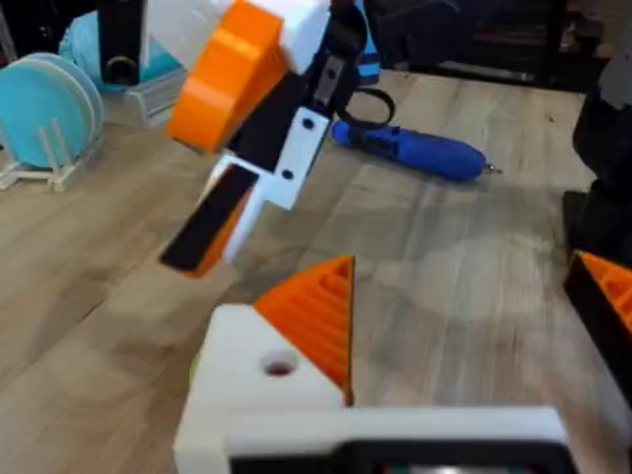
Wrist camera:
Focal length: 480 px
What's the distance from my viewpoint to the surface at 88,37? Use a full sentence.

Judging by eye, the surface at 88,37 is 25.1in from the camera.

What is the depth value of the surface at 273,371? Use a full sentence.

The camera sees the surface at 273,371 at a depth of 4.5in.

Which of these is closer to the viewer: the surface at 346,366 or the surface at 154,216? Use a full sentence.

Out of the surface at 346,366 and the surface at 154,216, closest to the camera is the surface at 346,366.

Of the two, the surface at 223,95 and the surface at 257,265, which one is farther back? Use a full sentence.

In terms of distance to the camera, between the surface at 223,95 and the surface at 257,265 the larger belongs to the surface at 257,265.

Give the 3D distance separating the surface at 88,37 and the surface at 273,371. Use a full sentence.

The estimated distance from the surface at 273,371 to the surface at 88,37 is 26.0in.

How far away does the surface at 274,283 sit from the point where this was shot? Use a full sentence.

The distance between the lens and the surface at 274,283 is 17.0in.

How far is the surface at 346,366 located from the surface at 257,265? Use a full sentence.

The segment joining the surface at 346,366 and the surface at 257,265 has a length of 13.5in.

